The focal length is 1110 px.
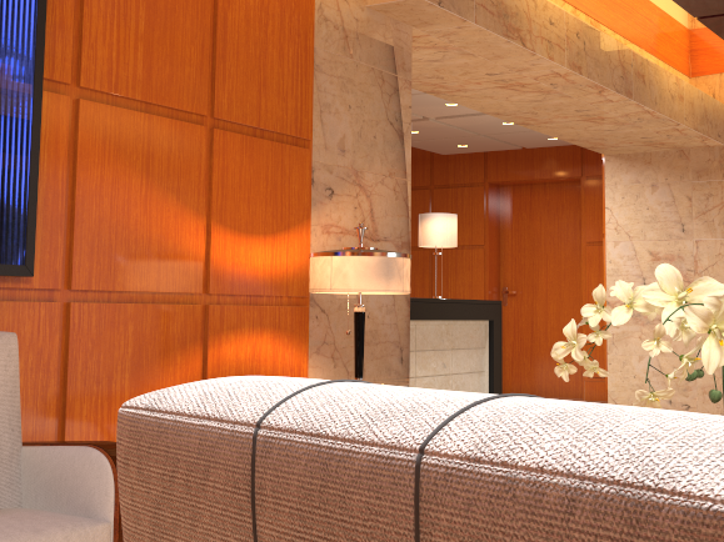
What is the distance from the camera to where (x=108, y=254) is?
448cm

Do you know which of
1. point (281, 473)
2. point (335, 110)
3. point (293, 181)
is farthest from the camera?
point (335, 110)

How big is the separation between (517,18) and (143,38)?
10.2ft

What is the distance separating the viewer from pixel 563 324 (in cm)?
1381

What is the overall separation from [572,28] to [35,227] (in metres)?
4.82

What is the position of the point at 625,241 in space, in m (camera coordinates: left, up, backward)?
(-2.79, 0.31, -11.65)

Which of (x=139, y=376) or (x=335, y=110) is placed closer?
(x=139, y=376)

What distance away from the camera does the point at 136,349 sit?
462 cm

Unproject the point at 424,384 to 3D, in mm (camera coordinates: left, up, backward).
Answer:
(-550, -985, -9818)

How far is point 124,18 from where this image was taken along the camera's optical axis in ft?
14.9

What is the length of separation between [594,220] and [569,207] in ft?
2.07

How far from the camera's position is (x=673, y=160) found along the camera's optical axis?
11.4 metres

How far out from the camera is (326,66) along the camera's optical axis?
5.85 meters

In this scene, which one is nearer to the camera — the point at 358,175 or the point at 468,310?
the point at 358,175

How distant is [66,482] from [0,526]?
359 mm

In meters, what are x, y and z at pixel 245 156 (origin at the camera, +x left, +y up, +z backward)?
(0.55, 0.54, -5.21)

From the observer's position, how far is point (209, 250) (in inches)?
197

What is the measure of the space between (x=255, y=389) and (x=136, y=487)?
5.0 inches

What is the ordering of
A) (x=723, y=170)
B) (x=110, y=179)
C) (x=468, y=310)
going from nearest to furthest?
(x=110, y=179) < (x=468, y=310) < (x=723, y=170)

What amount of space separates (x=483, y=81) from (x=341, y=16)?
2402mm

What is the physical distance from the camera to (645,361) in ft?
37.7

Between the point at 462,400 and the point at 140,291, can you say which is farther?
the point at 140,291

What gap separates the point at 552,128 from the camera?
33.3 feet
